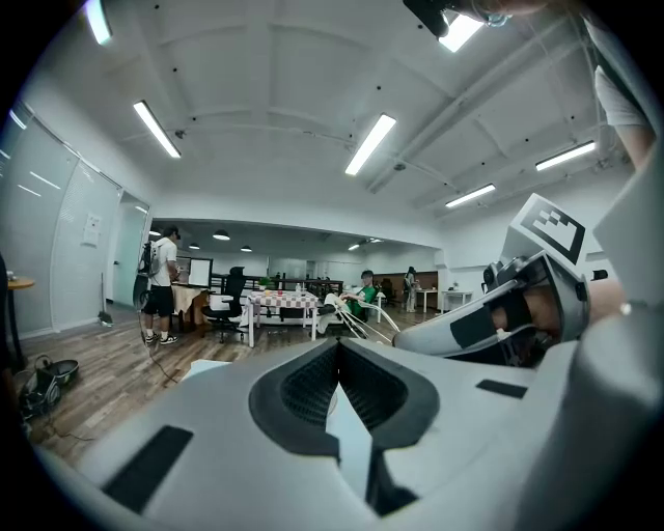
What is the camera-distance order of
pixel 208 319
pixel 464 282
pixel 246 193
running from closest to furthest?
pixel 208 319 < pixel 246 193 < pixel 464 282

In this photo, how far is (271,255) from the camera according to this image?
478.2cm

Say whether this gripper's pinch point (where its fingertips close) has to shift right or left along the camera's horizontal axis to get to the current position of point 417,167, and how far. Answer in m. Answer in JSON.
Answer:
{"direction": "right", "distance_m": 1.391}

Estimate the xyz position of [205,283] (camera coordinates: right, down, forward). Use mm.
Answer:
(-1868, 312, 1904)

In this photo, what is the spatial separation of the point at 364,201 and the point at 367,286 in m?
2.220

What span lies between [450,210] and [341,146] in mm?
3706

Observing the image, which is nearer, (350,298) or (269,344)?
(269,344)

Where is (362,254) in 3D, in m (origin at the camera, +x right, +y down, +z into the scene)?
(0.984, -0.268, 5.278)

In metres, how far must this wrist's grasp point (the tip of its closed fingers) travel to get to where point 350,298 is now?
2.513

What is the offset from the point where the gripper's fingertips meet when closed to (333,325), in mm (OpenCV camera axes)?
(-13, 1223, 2933)

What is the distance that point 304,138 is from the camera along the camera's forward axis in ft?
8.096

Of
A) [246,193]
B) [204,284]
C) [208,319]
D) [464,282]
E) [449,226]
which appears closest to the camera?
[204,284]

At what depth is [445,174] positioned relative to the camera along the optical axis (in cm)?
280.7

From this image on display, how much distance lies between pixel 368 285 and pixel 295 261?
9.535 ft

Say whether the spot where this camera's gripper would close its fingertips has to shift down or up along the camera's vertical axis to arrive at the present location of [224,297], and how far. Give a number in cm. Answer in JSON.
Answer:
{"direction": "down", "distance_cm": 47.6}

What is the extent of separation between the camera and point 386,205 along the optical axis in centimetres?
394.7

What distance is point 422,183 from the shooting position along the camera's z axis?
10.858 ft

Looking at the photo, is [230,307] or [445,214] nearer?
[230,307]

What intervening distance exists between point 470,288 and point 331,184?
4716 millimetres

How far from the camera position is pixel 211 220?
9.014 feet

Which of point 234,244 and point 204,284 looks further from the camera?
point 234,244

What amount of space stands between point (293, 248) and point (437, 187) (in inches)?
176.49

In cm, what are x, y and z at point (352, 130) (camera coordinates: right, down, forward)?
(32.3, -232.5, 225.2)

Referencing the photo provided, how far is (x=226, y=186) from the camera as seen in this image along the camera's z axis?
2.818 m

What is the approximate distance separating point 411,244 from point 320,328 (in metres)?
3.366

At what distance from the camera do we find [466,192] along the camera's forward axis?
2986 mm

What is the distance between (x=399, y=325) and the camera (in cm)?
321.9
